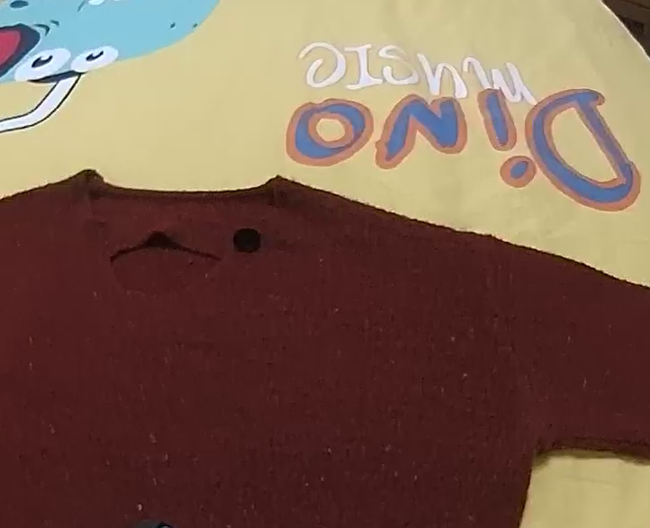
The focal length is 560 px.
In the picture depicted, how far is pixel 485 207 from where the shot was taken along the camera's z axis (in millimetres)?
467

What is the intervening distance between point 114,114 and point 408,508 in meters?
0.502

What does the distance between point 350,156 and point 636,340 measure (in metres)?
0.297

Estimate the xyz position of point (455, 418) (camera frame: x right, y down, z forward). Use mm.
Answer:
(81, 96, 332)

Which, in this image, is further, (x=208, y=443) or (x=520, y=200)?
(x=520, y=200)

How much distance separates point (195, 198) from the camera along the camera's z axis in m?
0.466

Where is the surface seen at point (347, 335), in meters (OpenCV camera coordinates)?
(0.015, 0.048, 0.370)

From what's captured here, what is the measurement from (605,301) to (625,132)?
0.301 metres

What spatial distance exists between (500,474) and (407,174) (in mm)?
281

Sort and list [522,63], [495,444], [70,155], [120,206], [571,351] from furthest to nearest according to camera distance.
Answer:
[522,63]
[70,155]
[120,206]
[571,351]
[495,444]

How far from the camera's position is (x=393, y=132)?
1.761ft

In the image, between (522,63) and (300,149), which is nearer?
(300,149)

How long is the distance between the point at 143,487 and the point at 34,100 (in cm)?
52.8

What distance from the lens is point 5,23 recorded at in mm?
796

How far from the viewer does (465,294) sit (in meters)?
0.392

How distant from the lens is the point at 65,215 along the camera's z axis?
452mm

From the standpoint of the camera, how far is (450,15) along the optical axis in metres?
0.783

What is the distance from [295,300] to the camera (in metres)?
0.392

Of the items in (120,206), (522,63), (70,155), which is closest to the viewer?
(120,206)

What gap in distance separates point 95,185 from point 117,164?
53mm

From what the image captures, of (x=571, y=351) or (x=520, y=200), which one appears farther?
(x=520, y=200)

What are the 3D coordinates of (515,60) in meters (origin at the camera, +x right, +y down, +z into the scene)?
(0.243, -0.285, 0.690)

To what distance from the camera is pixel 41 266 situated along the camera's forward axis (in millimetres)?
421
